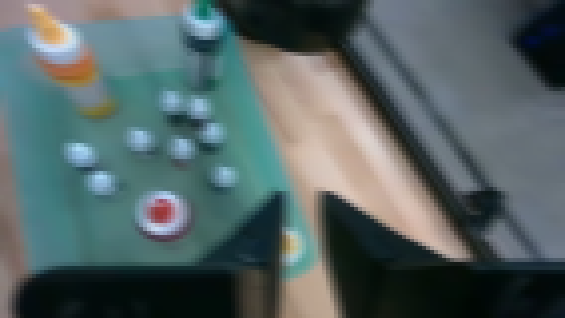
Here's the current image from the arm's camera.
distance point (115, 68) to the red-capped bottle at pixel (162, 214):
8 inches.
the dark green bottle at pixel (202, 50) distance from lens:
10 inches.
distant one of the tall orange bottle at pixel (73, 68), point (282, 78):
Point (282, 78).
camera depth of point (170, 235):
7 inches.
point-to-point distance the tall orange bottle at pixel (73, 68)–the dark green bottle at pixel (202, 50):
4 inches.
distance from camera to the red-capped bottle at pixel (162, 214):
7 inches.
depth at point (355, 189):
13 inches.
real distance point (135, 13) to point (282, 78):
7 inches.
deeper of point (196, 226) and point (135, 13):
Point (135, 13).
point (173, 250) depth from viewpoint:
10 inches.
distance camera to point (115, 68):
12 inches.
